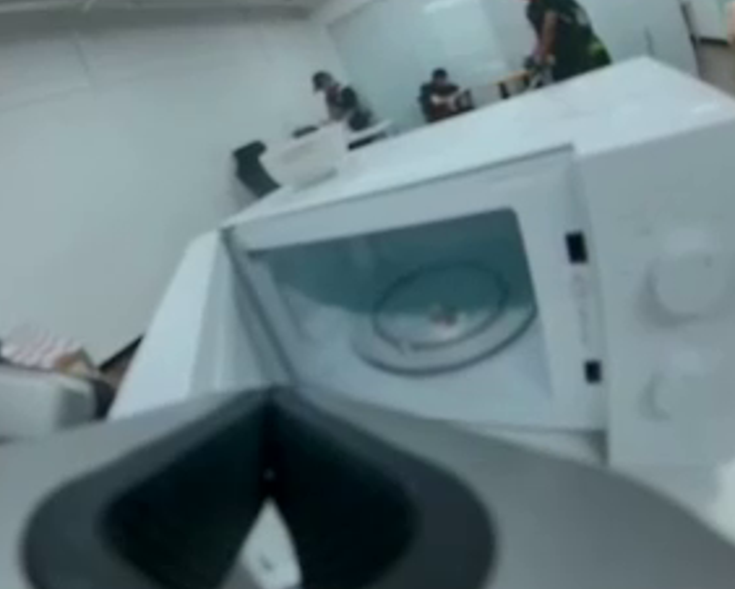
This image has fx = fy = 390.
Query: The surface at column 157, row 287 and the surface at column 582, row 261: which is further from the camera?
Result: The surface at column 157, row 287.
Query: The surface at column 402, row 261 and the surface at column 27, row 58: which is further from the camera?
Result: The surface at column 27, row 58.
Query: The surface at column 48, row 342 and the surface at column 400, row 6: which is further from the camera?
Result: The surface at column 400, row 6.
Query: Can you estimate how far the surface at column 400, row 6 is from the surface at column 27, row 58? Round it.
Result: ~445 centimetres.
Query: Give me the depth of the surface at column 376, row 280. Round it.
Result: ~63 centimetres.
